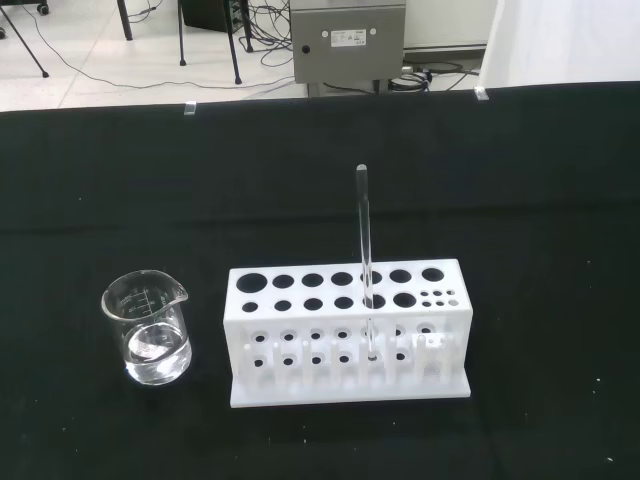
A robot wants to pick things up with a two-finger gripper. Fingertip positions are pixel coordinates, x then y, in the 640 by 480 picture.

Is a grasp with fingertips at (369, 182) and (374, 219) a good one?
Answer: Yes

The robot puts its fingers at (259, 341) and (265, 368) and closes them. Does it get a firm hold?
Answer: No

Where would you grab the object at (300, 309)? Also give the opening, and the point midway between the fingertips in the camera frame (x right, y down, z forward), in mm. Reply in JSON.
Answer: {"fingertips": [[345, 191], [347, 211]], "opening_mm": 27, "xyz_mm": [18, -31, 473]}

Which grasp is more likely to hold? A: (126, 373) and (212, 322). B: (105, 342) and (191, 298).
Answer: B

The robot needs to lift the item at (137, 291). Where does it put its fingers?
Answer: [[101, 330], [195, 299]]

